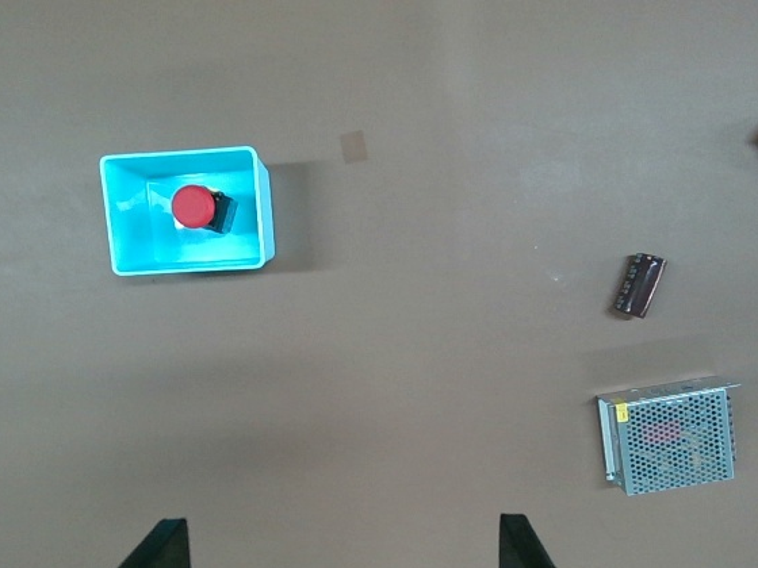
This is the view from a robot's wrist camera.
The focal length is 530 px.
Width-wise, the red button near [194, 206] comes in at 38 mm.
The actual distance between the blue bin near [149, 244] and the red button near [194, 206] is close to 107 mm.
